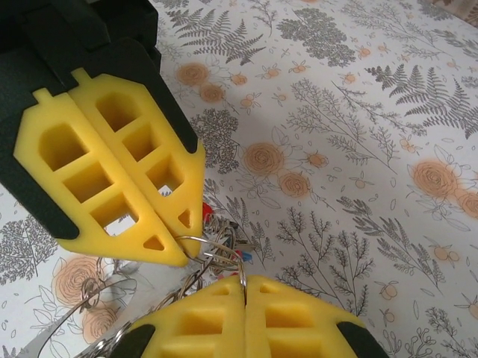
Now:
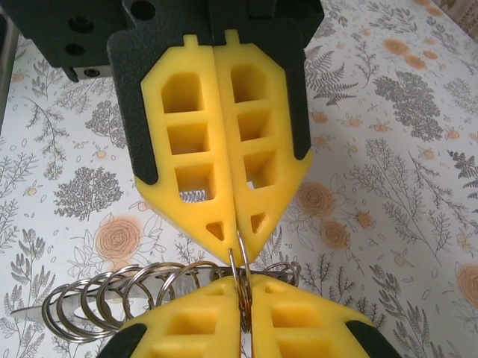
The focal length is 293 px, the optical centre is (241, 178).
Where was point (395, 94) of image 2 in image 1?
[301, 32]
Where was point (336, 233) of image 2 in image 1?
[295, 183]
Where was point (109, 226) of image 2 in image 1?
[64, 271]
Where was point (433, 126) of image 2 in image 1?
[345, 50]
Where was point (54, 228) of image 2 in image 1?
[1, 301]
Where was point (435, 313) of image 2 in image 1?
[406, 217]
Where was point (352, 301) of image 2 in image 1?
[333, 239]
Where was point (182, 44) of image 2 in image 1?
moved
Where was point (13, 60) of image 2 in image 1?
out of view
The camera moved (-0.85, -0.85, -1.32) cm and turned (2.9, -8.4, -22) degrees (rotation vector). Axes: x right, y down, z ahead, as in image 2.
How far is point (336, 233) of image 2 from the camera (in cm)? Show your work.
Same point in image 1: (295, 183)
Lens distortion: small
Without the rotation = (295, 183) rotated by (-2.9, 8.4, 22) degrees = (331, 227)
Disparity in y = 227 - 233 = -6 px, too small to triangulate
Depth by eye ≈ 28.5 cm
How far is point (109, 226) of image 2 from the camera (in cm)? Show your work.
Same point in image 1: (64, 271)
Lens distortion: small
Without the rotation = (64, 271) rotated by (-2.9, 8.4, 22) degrees = (93, 218)
Disparity in x = 93 - 109 = -16 px
Pixels from centre = 93 - 241 = -148 px
Depth = (focal length × move right - pixels from centre × move ahead) / disparity = (293 × (-0.85) - (-148) × (-1.32)) / (-16) = (-249.05 - 195.36) / (-16) = -444.41 / (-16) = 27.8 cm
